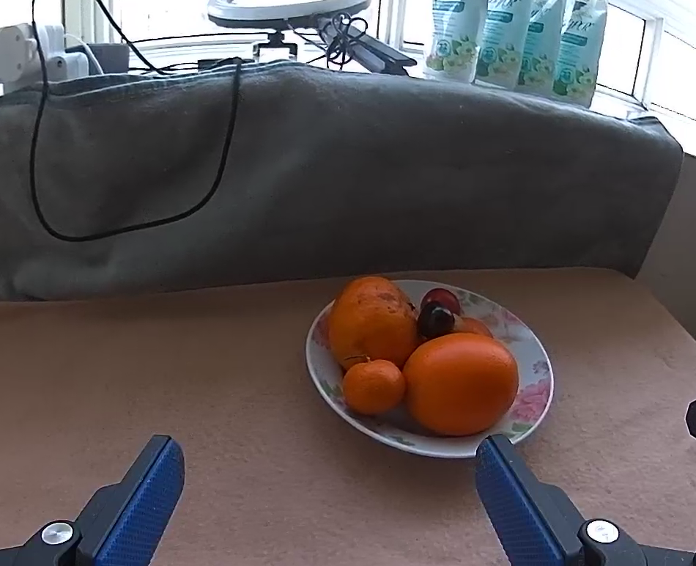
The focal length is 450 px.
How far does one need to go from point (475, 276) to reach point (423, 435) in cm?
21.5

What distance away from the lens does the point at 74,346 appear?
318mm

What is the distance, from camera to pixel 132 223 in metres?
0.33

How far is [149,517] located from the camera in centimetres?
8.1

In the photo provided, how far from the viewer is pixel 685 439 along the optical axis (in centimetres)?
27.9

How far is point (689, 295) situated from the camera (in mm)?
575

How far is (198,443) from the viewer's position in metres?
0.26

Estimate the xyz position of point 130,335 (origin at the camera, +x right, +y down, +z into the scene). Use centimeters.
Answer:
(-17.8, 4.1, 33.6)

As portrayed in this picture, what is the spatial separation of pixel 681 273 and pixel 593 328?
0.30 m

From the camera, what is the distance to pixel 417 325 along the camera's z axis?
29.8 cm

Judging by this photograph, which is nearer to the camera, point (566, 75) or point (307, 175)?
point (307, 175)

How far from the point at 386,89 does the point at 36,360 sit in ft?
1.17

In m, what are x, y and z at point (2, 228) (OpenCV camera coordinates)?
(-0.303, -0.055, 0.310)

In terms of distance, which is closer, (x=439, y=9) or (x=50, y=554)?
(x=50, y=554)

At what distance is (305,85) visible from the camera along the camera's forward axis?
31.7 cm

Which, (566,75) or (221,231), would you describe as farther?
(566,75)

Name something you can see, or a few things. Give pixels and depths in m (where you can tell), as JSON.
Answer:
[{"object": "black cable", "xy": [33, 185]}, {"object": "floral plate", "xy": [528, 397], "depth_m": 0.290}, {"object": "big smooth orange", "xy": [461, 383], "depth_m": 0.253}, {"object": "small tangerine", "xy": [374, 387], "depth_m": 0.254}, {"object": "pink blanket", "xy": [191, 419], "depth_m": 0.277}, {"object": "grey towel-draped backrest", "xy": [280, 177], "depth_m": 0.332}]

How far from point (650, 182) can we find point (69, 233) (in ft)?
1.93
